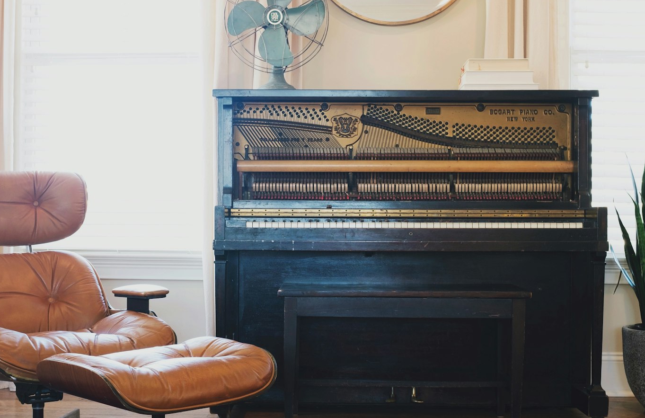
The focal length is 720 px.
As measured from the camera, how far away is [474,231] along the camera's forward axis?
9.94 ft

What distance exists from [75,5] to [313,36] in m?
1.31

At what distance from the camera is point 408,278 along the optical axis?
3.14 metres

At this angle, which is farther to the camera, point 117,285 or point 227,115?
point 117,285

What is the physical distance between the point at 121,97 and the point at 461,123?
1.81 meters

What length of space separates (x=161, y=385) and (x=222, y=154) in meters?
1.41

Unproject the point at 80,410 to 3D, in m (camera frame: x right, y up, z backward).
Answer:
(-1.10, -0.91, -3.17)

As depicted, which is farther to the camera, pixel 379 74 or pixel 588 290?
pixel 379 74

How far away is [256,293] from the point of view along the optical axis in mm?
3125

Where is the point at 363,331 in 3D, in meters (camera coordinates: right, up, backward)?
(0.18, -0.54, -3.16)

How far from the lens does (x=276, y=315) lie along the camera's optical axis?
3122 millimetres

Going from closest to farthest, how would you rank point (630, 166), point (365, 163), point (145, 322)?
point (145, 322) → point (365, 163) → point (630, 166)

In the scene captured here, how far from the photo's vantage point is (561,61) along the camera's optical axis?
3.66 m

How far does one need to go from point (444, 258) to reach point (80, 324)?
5.09 ft

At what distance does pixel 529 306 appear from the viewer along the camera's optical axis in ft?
10.4

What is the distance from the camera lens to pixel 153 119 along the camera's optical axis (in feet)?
12.5

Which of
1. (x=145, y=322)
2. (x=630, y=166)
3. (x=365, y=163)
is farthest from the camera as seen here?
(x=630, y=166)

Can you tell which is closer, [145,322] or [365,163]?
[145,322]

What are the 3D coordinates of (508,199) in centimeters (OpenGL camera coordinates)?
(81, 4, -318)

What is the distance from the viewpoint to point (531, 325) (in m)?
3.18

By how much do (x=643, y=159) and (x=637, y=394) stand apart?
120 cm

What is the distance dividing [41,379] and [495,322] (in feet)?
6.33

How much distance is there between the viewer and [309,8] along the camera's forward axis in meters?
3.31
